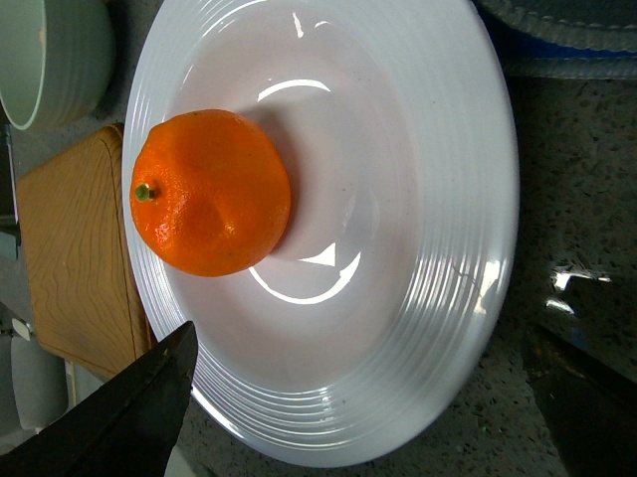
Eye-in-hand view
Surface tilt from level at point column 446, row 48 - 14 deg
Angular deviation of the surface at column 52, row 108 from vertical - 16 deg
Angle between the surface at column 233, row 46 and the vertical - 58 deg
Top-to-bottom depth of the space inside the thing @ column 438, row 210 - 2.9 cm
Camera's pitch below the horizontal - 49 deg
